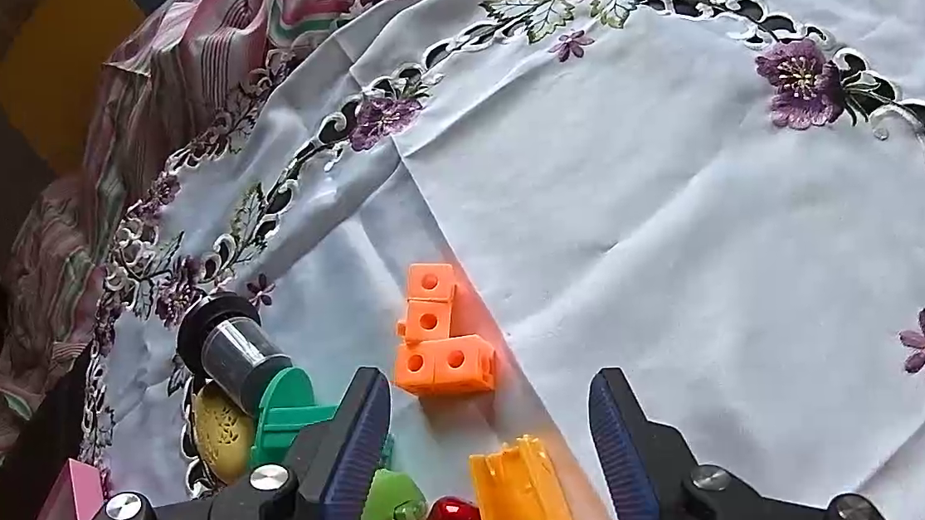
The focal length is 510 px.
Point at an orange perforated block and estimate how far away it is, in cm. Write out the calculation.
Pixel: (427, 321)
Edges: (400, 320), (450, 322)
Size in the image = sqrt((450 - 400)**2 + (322 - 320)**2) = 50 px
Physical size ~ 2.3 cm
Depth = focal length * physical size / size in the image = 510 * 2.3 / 50 = 23.5 cm
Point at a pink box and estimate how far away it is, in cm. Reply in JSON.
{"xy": [77, 478], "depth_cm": 27.6}
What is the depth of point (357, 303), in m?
0.277
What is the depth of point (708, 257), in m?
0.198
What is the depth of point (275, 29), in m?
0.444
